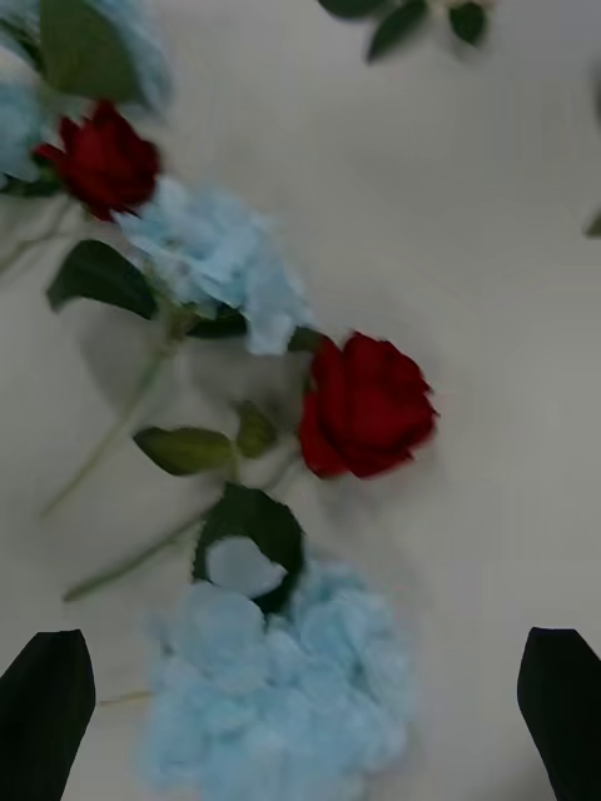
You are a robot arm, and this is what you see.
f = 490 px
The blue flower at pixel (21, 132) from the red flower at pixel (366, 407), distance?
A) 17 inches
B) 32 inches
A) 17 inches
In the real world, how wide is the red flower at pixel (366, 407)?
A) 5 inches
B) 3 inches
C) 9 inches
B) 3 inches
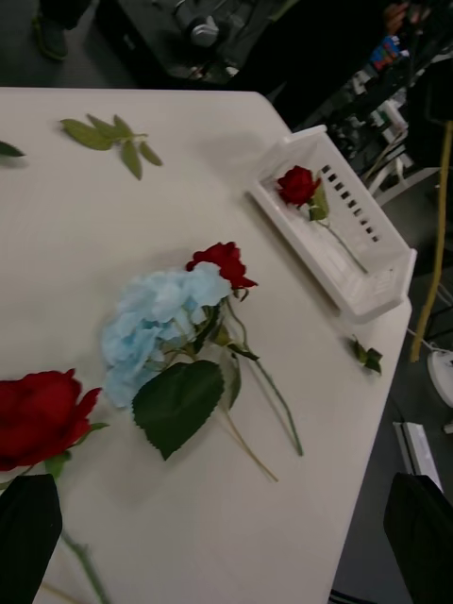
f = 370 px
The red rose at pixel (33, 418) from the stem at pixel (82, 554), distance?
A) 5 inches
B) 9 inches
A) 5 inches
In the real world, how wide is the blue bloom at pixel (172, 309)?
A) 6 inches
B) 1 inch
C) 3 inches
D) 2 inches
C) 3 inches
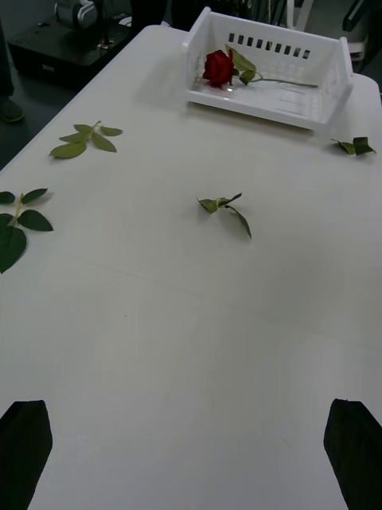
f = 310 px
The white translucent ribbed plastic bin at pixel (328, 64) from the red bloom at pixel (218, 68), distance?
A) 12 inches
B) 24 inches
A) 12 inches
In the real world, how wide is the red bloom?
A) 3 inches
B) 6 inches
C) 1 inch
A) 3 inches
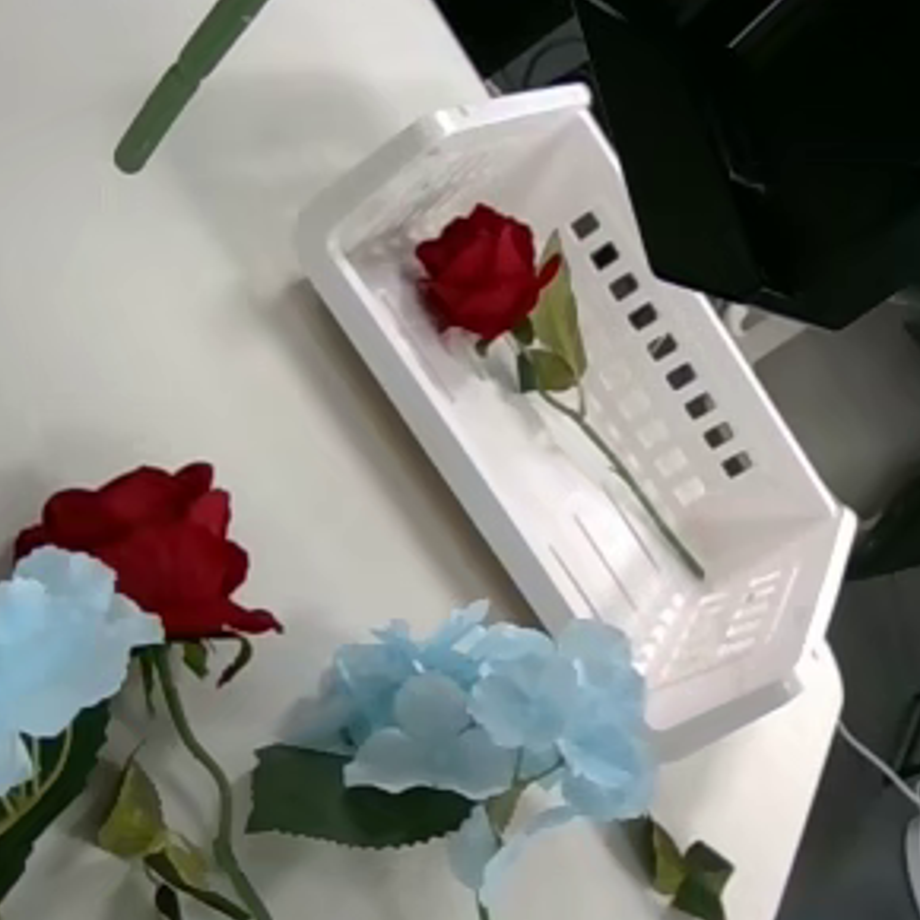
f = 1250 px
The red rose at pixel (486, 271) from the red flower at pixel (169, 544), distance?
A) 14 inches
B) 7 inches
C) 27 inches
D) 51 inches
A) 14 inches
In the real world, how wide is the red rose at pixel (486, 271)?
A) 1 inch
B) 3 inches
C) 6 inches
B) 3 inches
